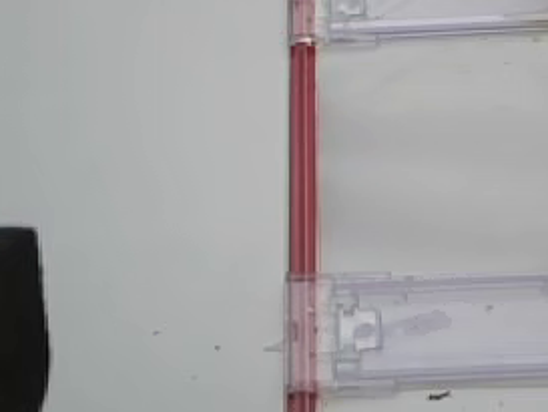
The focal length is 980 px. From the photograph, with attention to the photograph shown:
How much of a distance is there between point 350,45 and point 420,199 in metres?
0.073

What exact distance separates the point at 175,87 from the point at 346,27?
0.239ft

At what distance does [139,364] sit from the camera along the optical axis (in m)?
0.344

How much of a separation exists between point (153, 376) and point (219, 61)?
125mm

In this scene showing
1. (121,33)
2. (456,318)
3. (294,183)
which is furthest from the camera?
(121,33)

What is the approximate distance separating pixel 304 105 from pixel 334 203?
0.143 ft

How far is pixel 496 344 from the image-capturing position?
333 millimetres

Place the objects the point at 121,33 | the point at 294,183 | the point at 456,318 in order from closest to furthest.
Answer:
1. the point at 456,318
2. the point at 294,183
3. the point at 121,33

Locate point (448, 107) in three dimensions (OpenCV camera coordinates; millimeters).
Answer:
(67, -37, 373)

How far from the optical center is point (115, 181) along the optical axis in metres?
0.374

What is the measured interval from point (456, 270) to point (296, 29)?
120 mm

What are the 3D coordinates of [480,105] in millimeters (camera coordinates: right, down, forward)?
(79, -38, 371)

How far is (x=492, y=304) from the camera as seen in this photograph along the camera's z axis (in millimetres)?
338

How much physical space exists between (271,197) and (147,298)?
0.056 meters

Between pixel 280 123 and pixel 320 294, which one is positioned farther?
pixel 280 123

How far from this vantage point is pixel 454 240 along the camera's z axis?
349mm

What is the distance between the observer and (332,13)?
1.303 feet

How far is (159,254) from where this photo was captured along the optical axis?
1.180 feet

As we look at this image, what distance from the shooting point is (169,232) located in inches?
14.29

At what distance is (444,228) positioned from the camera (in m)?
0.352

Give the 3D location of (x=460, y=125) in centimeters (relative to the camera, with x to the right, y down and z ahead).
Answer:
(7.1, -3.0, 36.9)

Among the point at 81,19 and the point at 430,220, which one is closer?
the point at 430,220

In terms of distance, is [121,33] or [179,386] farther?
[121,33]
